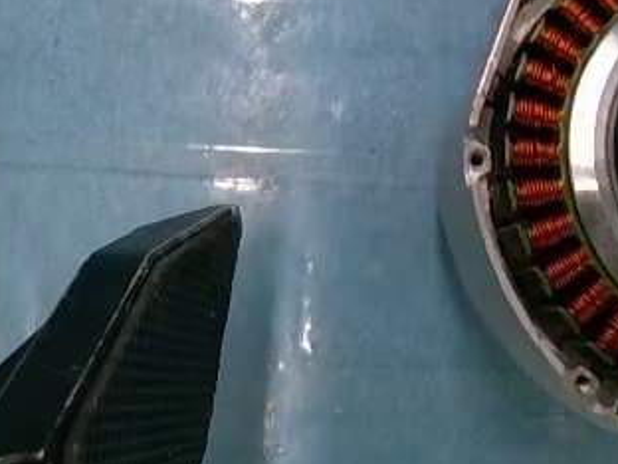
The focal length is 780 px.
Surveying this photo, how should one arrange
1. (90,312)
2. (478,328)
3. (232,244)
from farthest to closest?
(478,328) → (232,244) → (90,312)

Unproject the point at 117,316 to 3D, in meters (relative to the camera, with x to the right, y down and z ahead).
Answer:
(-0.017, 0.007, 0.073)

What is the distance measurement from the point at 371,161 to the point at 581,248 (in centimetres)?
4.3

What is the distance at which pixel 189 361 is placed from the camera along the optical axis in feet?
0.283

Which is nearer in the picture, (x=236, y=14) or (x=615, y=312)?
(x=615, y=312)

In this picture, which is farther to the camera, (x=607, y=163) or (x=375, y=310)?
(x=375, y=310)

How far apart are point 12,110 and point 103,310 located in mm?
81

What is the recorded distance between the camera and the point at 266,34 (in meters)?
0.142

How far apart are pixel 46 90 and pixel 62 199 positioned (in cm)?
2.0

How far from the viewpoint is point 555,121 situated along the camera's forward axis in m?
0.114

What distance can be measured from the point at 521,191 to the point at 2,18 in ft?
0.315

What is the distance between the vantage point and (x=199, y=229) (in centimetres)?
9.2

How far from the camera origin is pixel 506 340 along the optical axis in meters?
0.121

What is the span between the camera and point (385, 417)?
0.139 metres

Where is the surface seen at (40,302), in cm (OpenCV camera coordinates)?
(-4.4, 1.2, 13.8)

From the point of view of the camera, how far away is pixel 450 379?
0.139 m

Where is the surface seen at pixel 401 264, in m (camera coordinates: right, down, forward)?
(0.017, 0.006, 0.140)

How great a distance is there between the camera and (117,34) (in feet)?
0.469

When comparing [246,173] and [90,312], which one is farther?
[246,173]

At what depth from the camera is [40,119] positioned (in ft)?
0.465

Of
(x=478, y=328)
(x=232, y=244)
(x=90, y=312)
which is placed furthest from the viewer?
(x=478, y=328)

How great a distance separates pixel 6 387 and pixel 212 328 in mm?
30
